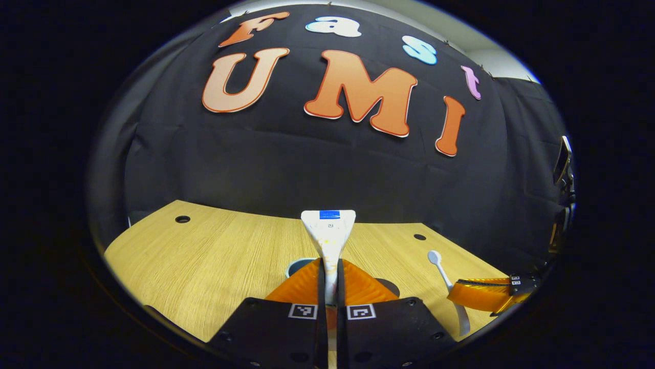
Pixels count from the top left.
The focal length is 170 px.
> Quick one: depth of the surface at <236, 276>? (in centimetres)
26.0 cm
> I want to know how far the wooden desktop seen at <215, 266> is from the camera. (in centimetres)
26.4 cm
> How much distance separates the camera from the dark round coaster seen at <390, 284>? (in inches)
11.6 in
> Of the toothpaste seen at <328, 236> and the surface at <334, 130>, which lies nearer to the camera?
The toothpaste seen at <328, 236>
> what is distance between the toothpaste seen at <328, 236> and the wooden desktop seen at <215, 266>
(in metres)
0.319 m
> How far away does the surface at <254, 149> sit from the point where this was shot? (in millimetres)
514 mm
